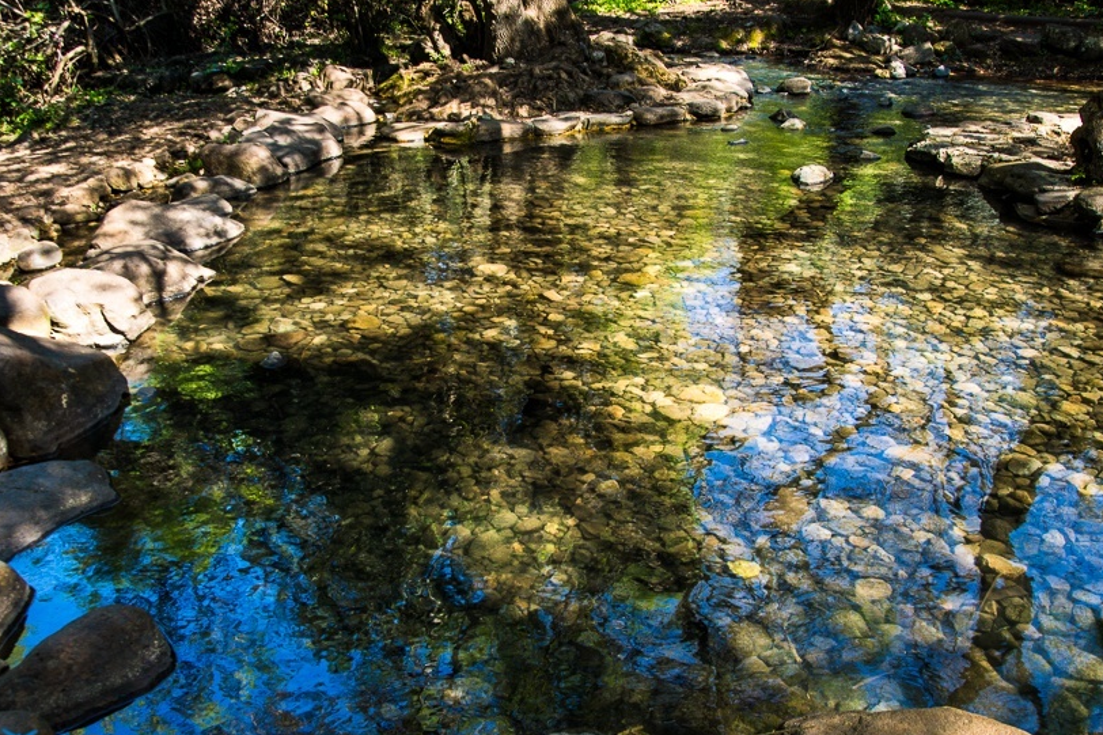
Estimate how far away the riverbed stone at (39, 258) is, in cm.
705.9
